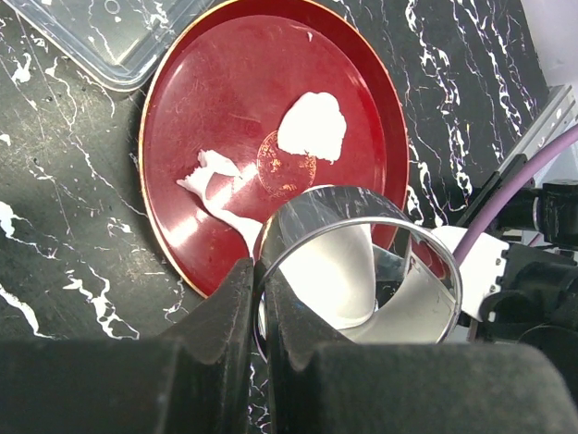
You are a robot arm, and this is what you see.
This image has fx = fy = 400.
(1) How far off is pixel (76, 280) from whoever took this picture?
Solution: About 294 millimetres.
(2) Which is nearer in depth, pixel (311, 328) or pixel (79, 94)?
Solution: pixel (311, 328)
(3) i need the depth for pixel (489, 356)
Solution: Maybe 34 millimetres.
